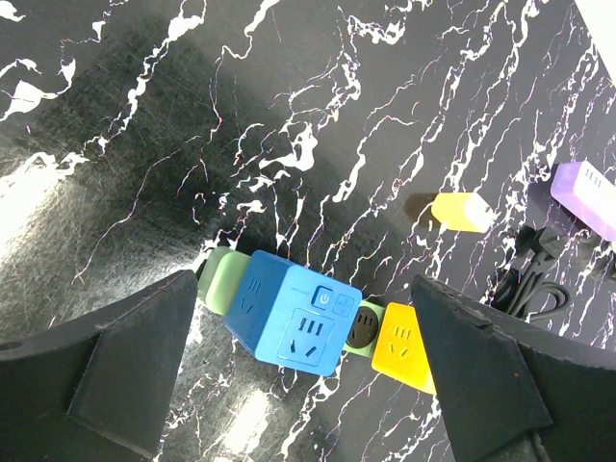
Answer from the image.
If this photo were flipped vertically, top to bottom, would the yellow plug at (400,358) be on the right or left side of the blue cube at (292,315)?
right

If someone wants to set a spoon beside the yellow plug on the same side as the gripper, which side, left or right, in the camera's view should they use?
left

